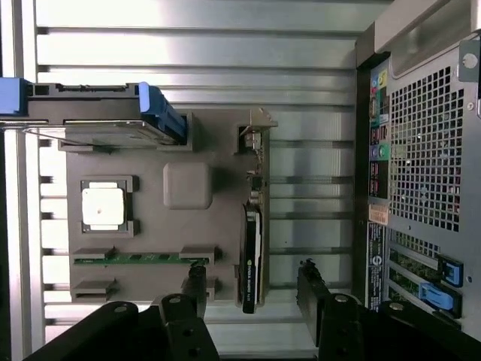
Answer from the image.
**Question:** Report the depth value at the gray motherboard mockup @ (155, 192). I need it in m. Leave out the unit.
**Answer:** 0.317

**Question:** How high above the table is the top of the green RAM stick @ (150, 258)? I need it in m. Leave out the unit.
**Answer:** 0.030

